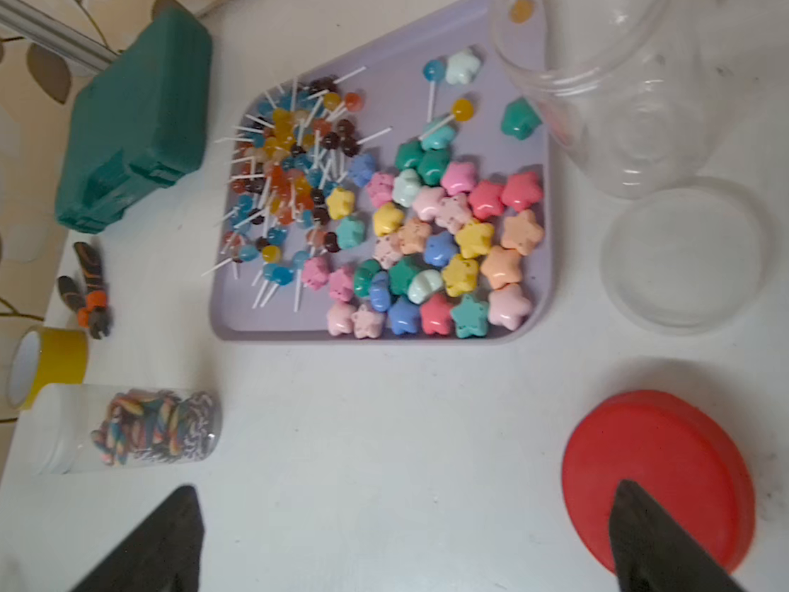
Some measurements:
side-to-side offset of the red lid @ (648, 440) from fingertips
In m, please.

right 0.100 m

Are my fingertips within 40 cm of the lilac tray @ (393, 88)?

yes

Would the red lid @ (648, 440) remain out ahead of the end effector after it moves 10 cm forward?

no

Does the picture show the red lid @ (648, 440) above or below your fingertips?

above

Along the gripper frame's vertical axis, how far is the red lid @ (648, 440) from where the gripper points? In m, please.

down 0.062 m

